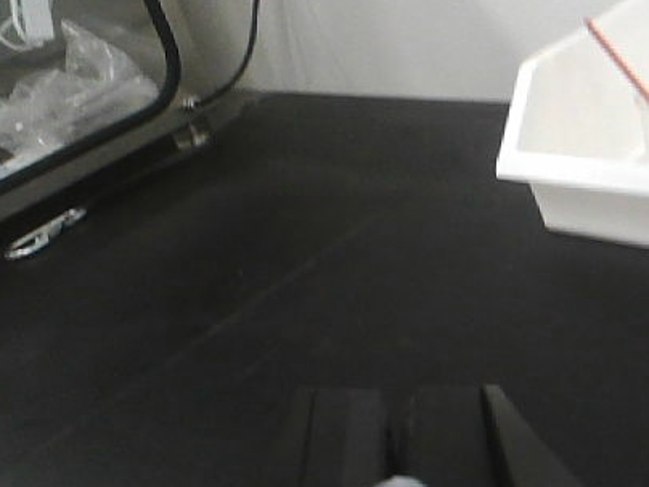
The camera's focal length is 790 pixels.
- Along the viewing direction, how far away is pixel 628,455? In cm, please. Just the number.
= 33.8
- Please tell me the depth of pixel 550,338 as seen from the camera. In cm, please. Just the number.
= 43.0
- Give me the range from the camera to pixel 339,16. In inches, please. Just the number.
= 36.1
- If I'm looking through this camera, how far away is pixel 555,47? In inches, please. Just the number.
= 20.5
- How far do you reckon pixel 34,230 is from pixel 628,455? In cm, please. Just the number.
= 69.0
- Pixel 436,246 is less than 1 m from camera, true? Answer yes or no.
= Yes.
